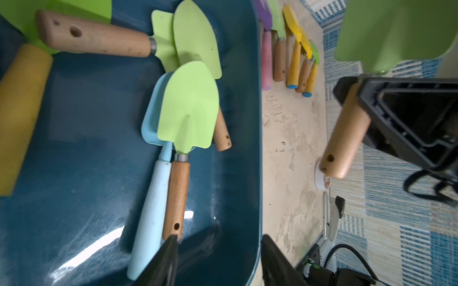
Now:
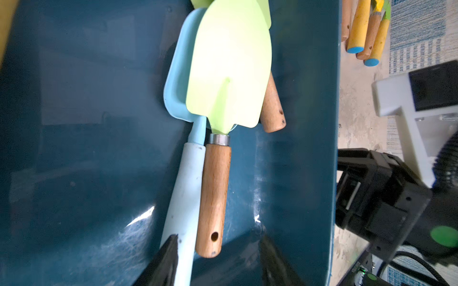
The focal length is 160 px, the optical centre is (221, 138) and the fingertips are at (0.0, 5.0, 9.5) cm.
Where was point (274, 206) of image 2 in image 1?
[225, 206]
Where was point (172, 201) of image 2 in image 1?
[146, 201]
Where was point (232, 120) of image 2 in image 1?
[191, 143]
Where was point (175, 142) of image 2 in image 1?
[149, 160]
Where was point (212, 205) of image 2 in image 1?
[175, 204]
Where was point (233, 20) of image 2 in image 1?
[190, 79]
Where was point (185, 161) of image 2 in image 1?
[155, 173]
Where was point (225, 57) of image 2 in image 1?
[184, 102]
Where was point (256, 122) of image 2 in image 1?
[209, 144]
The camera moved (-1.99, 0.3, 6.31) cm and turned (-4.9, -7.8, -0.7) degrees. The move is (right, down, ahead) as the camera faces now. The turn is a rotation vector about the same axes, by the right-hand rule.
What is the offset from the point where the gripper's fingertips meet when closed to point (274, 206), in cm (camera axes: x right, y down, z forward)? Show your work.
Match in image 1: (225, 206)
Lens distortion: small
Without the rotation = (225, 206) rotated by (4.9, 7.8, 0.7) degrees = (246, 191)
Parallax in x = 246 - 274 = -28 px
Pixels from centre = 246 - 221 = 25 px
Depth = (focal length · move right - pixels from centre · move ahead) / parallax = (160 · (-1.99) - 25 · 6.31) / (-28) = (-318.4 - 157.75) / (-28) = -476.15 / (-28) = 17.0 cm
Right of the camera ≈ 5.6 cm
Down from the camera ≈ 6.8 cm
Offset = (right, down, depth) - fingertips = (5.6, 6.8, 17.0) - (0.0, 5.0, 9.5) = (5.6, 1.8, 7.5) cm
If I closed now, would that point be between the fingertips? no
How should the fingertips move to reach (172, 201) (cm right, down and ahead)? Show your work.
Match in image 1: (146, 201)
Lens distortion: small, but non-square pixels can throw off triangulation
Depth ≈ 11.6 cm
Right of the camera ≈ -3.5 cm
Down from the camera ≈ 4.3 cm
Offset = (right, down, depth) - fingertips = (-3.5, 4.3, 11.6) - (0.0, 5.0, 9.5) = (-3.5, -0.7, 2.1) cm
If I closed now, would that point be between the fingertips? no
